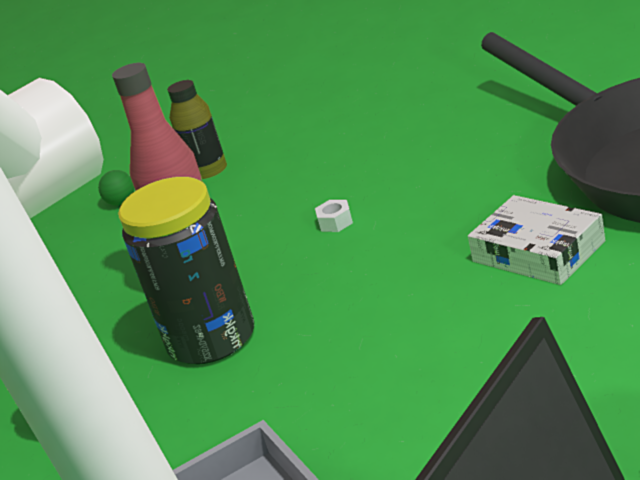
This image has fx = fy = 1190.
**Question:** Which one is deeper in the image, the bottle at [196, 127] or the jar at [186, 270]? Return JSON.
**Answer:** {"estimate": "bottle"}

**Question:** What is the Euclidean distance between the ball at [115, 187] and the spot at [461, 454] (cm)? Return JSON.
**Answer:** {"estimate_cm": 78.4}

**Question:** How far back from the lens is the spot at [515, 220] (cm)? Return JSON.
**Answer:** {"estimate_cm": 105.2}

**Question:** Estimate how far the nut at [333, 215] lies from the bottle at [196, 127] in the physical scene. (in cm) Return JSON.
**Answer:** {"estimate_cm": 22.8}

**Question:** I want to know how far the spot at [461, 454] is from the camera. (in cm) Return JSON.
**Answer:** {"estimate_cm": 59.7}

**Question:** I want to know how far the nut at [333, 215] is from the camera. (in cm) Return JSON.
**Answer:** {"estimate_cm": 116.1}

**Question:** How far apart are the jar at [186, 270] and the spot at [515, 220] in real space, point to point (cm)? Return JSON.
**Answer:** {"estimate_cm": 29.5}

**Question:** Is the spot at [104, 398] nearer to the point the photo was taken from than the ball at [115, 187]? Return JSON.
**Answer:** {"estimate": true}

